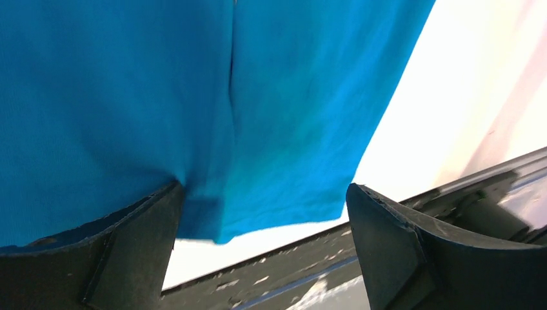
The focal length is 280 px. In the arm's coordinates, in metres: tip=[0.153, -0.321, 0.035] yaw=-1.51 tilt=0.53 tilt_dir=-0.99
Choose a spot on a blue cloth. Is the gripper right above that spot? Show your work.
Blue cloth: at (222, 95)
Going straight down, the gripper lands at: (251, 167)
Error right in the image ≈ -0.013 m
Error up in the image ≈ 0.048 m
Image right, in the arm's axes = (cos(yaw), sin(yaw)) = (cos(-1.51), sin(-1.51)) = (0.061, -0.998)
Image up, in the arm's axes = (-sin(yaw), cos(yaw)) = (0.998, 0.061)
Move = error right × image right + error up × image up = -0.013 × (0.061, -0.998) + 0.048 × (0.998, 0.061) = (0.047, 0.016) m
Goal = tip + move = (0.153, -0.321) + (0.047, 0.016) = (0.200, -0.305) m
Length of the move = √(0.047² + 0.016²) = 0.050 m
Lined up (within 0.02 m)? 0.050 ≥ 0.02, so no
